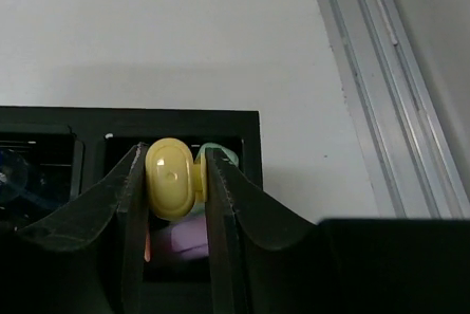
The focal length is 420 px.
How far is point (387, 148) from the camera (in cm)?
37.7
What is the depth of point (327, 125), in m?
0.365
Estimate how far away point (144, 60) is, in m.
0.385
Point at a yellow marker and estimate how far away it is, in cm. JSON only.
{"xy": [175, 179], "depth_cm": 12.6}
